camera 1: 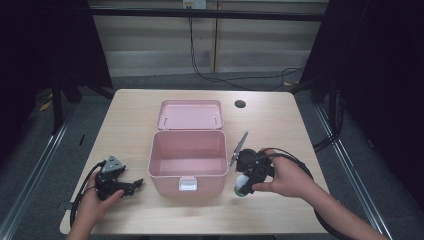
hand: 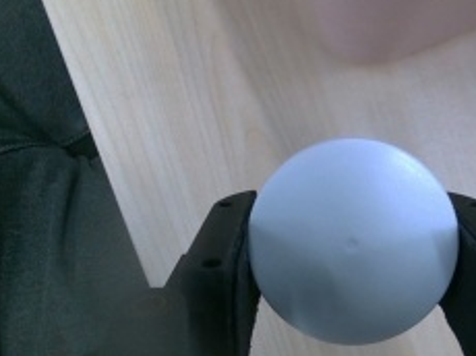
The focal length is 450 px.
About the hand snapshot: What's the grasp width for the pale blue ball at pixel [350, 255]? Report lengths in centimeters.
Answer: The pale blue ball at pixel [350, 255]: about 4.0 cm.
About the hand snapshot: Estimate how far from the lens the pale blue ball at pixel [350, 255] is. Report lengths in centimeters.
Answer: I'd estimate 8.3 cm.
